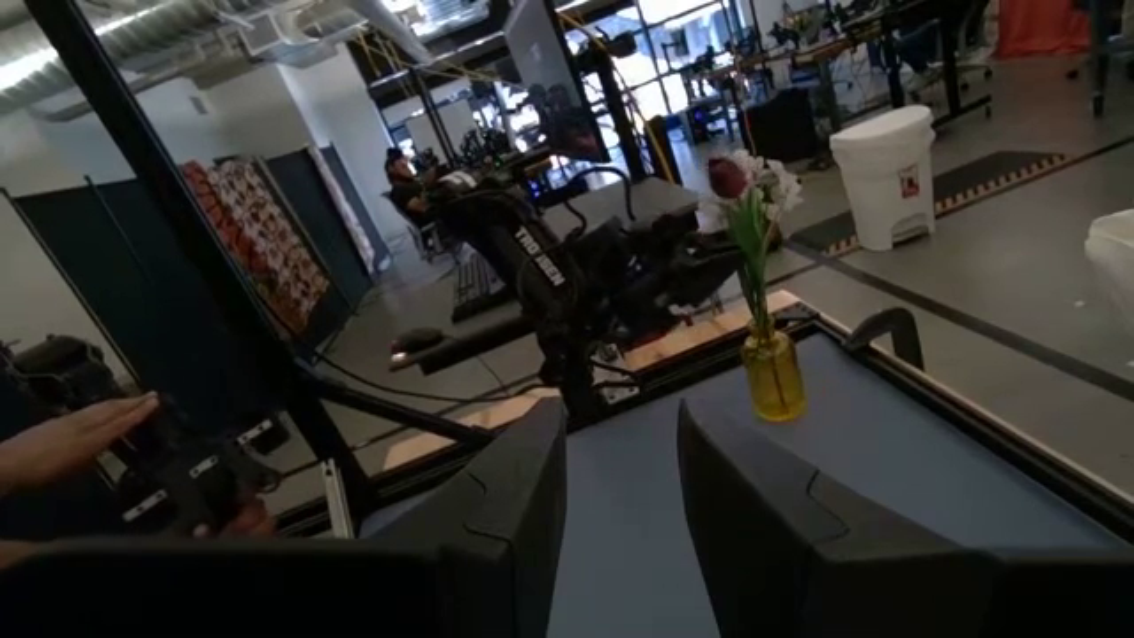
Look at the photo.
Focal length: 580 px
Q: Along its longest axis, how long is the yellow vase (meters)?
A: 0.110
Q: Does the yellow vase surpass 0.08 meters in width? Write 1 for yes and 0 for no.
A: 0
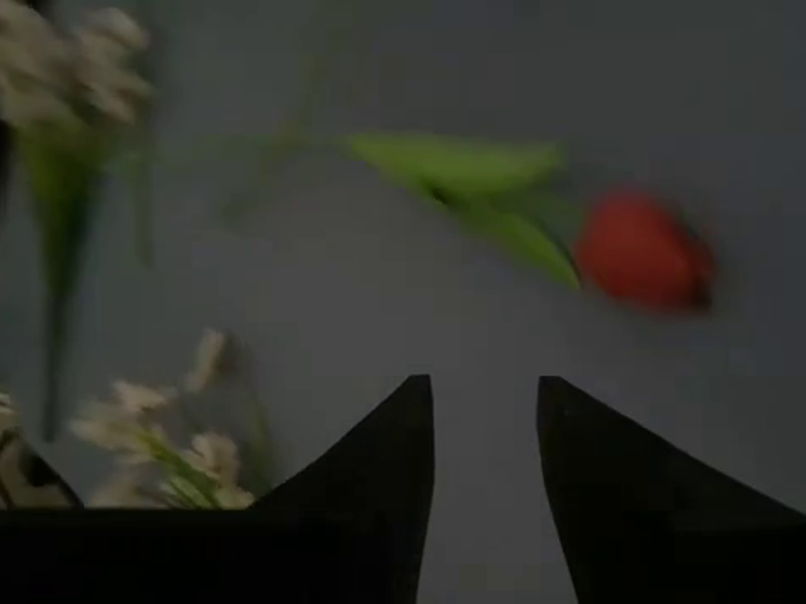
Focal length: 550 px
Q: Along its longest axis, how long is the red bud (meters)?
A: 0.049
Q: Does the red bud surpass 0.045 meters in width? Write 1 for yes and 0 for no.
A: 0
